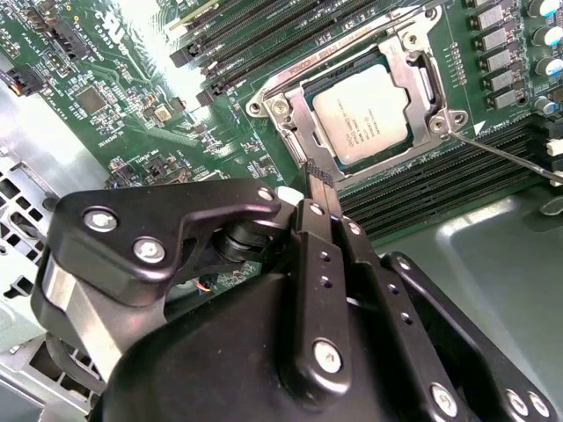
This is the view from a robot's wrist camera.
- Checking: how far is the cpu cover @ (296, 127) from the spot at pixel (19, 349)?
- 18.5 centimeters
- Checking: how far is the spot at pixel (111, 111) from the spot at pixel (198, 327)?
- 16.0 centimeters
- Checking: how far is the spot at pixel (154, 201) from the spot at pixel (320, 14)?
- 12.3 centimeters
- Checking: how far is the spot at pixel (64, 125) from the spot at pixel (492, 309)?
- 24.3 centimeters
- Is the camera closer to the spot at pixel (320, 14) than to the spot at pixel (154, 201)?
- no
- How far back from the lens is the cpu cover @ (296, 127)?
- 18.6 centimeters
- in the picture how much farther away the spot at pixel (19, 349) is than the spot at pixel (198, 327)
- 11.4 centimeters
